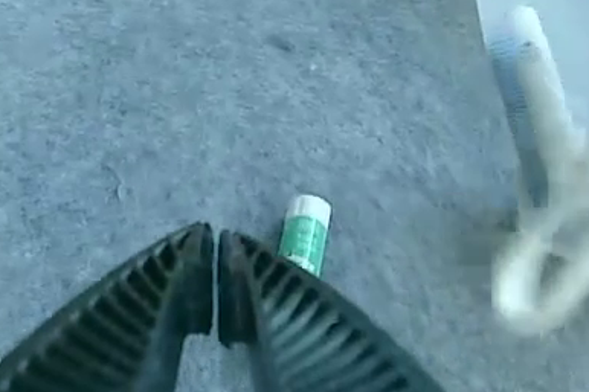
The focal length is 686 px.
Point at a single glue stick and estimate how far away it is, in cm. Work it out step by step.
Position in the image: (304, 232)
Endpoints: (280, 229), (327, 238)
Size in the image = sqrt((327 - 280)**2 + (238 - 229)**2) = 48 px
Physical size ~ 2.0 cm
Distance = focal length * physical size / size in the image = 686 * 2.0 / 48 = 28.6 cm
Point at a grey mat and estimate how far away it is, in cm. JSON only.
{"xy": [66, 49], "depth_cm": 37.4}
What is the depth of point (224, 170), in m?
0.33
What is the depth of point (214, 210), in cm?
31.5
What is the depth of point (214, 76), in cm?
37.2
